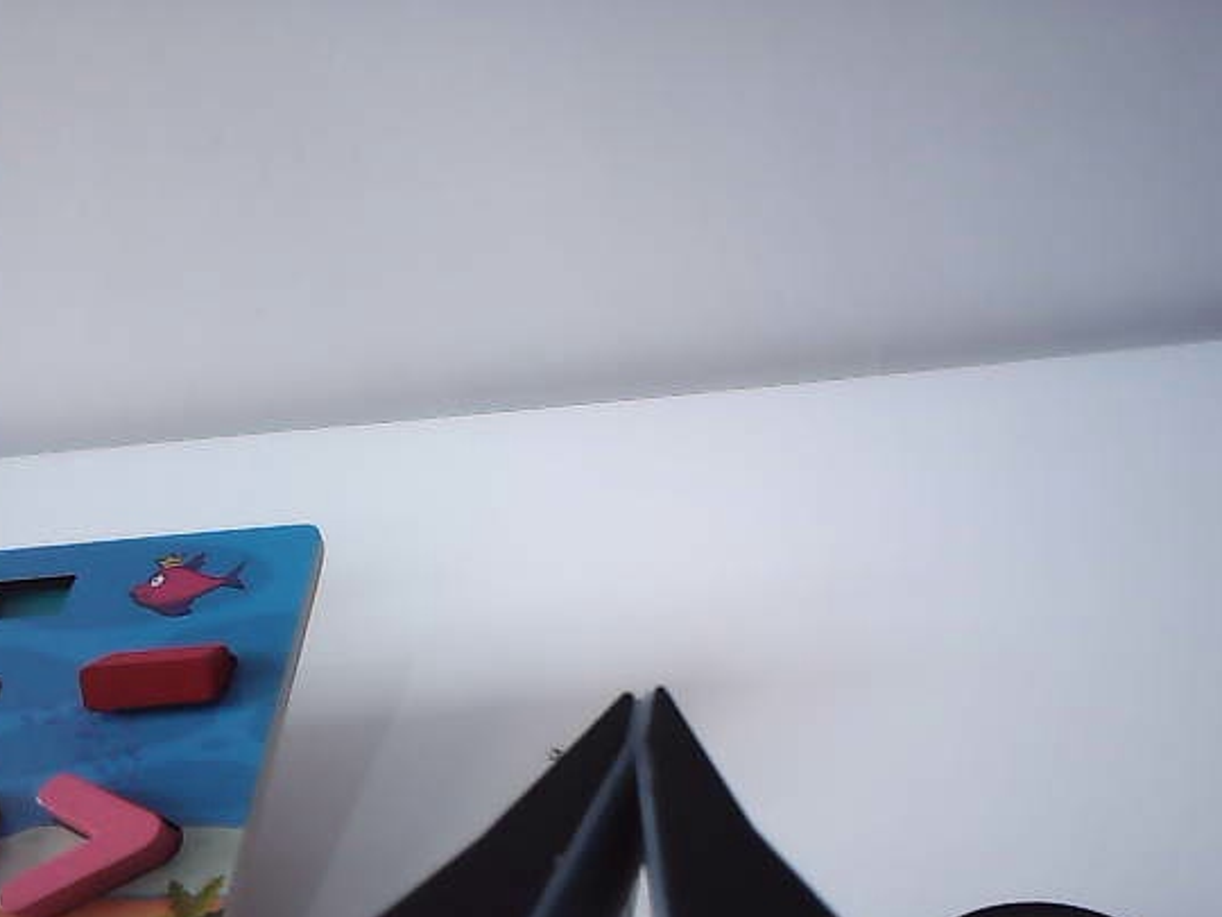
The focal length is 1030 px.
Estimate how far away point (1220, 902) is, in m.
0.242
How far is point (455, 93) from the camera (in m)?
0.498
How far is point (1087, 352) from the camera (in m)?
0.570
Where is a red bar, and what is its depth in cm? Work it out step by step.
Position in the image: (184, 673)
Edges: (155, 651), (160, 707)
Span in pixels = √((160 - 155)² + (707 - 651)²) = 56 px
Actual span ≈ 1.4 cm
Depth = focal length × actual span / span in pixels = 1030 × 1.4 / 56 = 25.8 cm
